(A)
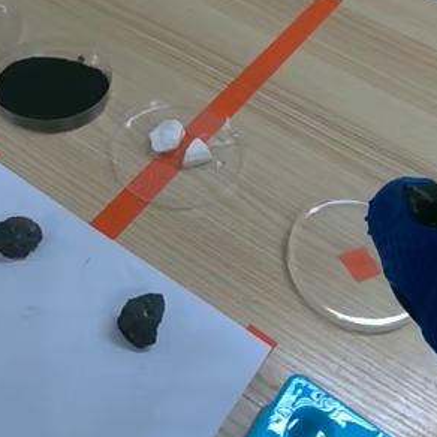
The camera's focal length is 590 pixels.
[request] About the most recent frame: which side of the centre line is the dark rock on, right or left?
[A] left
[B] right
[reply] A
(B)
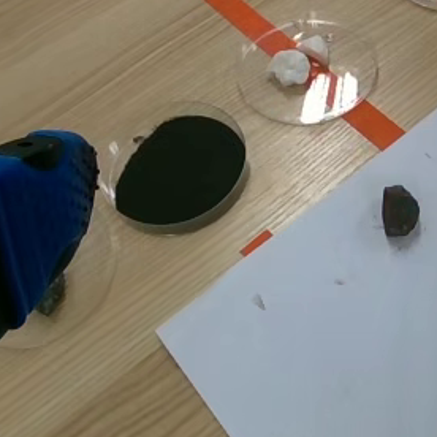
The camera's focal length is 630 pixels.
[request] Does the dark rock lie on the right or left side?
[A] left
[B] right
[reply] B
